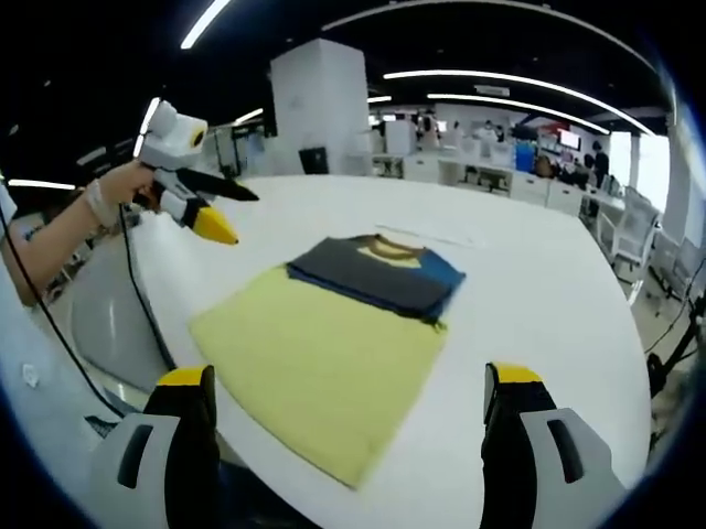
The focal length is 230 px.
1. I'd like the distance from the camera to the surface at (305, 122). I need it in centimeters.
~274 cm
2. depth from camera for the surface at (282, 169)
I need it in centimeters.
~334 cm
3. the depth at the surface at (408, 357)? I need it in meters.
~0.27 m
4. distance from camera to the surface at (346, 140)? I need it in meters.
~2.87 m
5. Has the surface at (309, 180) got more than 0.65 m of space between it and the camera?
yes
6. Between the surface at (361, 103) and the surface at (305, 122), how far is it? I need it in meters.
~0.93 m
